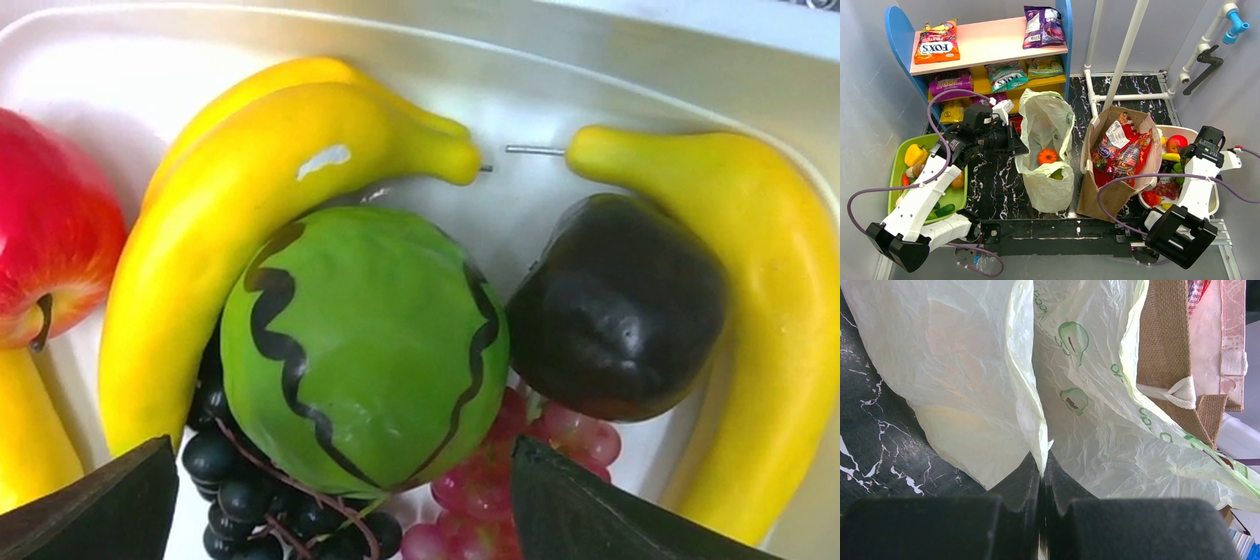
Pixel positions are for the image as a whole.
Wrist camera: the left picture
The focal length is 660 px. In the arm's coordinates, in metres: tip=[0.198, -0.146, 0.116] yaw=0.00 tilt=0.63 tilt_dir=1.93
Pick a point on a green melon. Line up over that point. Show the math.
Green melon: pixel (361, 347)
Spot straight below the gripper: (355, 430)
Error right in the picture ≈ 0.001 m
Error up in the picture ≈ 0.020 m
Picture right, in the arm's axes = (cos(yaw), sin(yaw)) = (cos(0.00), sin(0.00)) = (1.000, 0.000)
Picture up, in the arm's axes = (-sin(yaw), cos(yaw)) = (0.000, 1.000)
Move = error right * picture right + error up * picture up = 0.001 * (1.000, 0.000) + 0.020 * (0.000, 1.000) = (0.001, 0.020) m
Target = tip + move = (0.198, -0.146) + (0.001, 0.020) = (0.199, -0.126) m
Length of the move = sqrt(0.001^2 + 0.020^2) = 0.02002 m
Lined up before the move (within 0.02 m)? 0.02002 >= 0.02, so no
